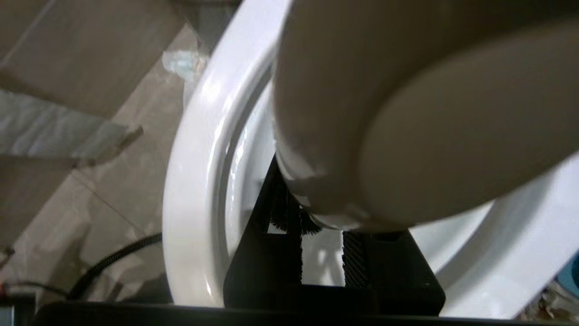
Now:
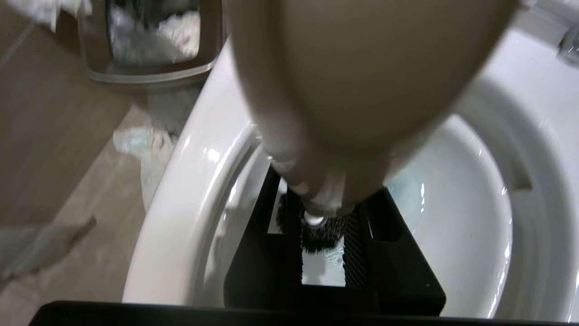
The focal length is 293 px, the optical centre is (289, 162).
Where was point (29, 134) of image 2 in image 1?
[96, 38]
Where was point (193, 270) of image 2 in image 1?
[230, 137]
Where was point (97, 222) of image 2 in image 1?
[143, 132]
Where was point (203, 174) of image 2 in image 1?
[247, 59]
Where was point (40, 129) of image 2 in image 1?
[104, 36]
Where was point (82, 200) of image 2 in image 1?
[132, 110]
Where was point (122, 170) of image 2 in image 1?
[168, 89]
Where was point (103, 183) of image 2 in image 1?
[151, 98]
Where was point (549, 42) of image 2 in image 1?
out of view
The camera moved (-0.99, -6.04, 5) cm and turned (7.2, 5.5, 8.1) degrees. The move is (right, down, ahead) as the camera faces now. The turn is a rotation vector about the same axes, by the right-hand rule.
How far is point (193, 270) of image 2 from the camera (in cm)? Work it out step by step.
In image 1: (230, 137)
Lens distortion: small
Corrected for the turn = (230, 137) rotated by (-7.2, -5.5, -8.1) degrees = (200, 184)
Disparity in y = 184 - 270 = -86 px
Pixels from centre = 184 - 162 = 22 px
Depth = (focal length * move down - pixels from centre * move ahead) / disparity = (293 * (-6.04) - 22 * 5) / (-86) = (-1769.72 - 110) / (-86) = -1879.72 / (-86) = 21.9 cm
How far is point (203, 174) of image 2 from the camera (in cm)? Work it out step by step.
In image 1: (247, 59)
Lens distortion: small
Corrected for the turn = (247, 59) rotated by (-7.2, -5.5, -8.1) degrees = (208, 106)
Disparity in y = 106 - 174 = -68 px
Pixels from centre = 106 - 162 = -56 px
Depth = (focal length * move down - pixels from centre * move ahead) / disparity = (293 * (-6.04) - (-56) * 5) / (-68) = (-1769.72 - (-280)) / (-68) = -1489.72 / (-68) = 21.9 cm
